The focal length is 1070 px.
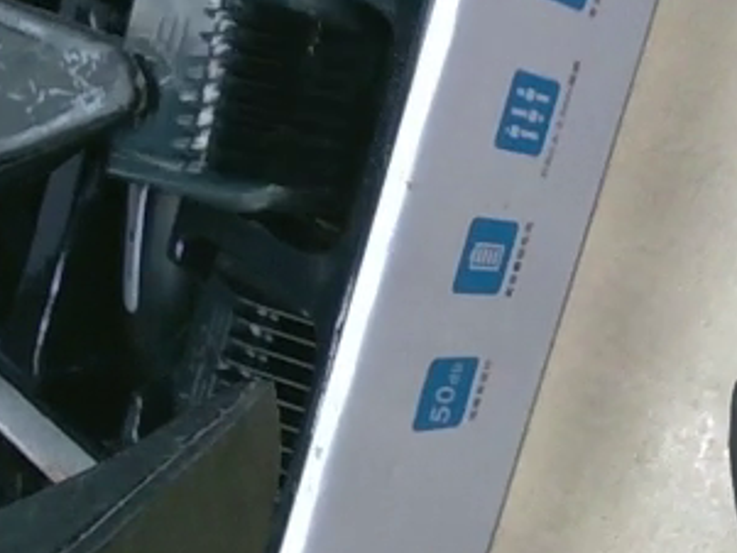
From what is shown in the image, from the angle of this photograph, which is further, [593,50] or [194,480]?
[593,50]

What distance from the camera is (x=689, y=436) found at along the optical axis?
0.211 m

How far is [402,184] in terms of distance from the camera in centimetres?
18.9

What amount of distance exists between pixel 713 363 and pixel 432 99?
0.079 metres

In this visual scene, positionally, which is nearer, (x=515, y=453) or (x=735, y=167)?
(x=735, y=167)

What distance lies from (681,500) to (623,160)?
7.3 cm

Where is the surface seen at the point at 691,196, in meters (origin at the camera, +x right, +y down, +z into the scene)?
(0.067, -0.016, 0.213)

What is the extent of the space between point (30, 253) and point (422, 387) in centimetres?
14.2

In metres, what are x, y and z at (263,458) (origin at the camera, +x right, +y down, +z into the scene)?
(-0.013, 0.024, 0.142)

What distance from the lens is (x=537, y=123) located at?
0.206 m

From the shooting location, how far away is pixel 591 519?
227mm

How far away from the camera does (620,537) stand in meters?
0.222

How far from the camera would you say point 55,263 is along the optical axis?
0.964 ft

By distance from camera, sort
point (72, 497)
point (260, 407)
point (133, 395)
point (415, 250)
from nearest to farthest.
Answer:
1. point (72, 497)
2. point (260, 407)
3. point (415, 250)
4. point (133, 395)

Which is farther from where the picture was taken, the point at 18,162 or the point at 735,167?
the point at 18,162

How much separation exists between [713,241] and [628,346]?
3.0 centimetres

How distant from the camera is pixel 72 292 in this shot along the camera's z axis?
11.59 inches

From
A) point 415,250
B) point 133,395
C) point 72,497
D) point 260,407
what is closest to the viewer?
point 72,497

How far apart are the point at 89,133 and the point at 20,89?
0.057 feet

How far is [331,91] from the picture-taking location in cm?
22.0

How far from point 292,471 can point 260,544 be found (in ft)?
0.220

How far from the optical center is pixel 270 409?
0.146m

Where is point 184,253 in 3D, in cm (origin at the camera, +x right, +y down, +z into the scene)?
(-4.2, -0.6, 25.5)
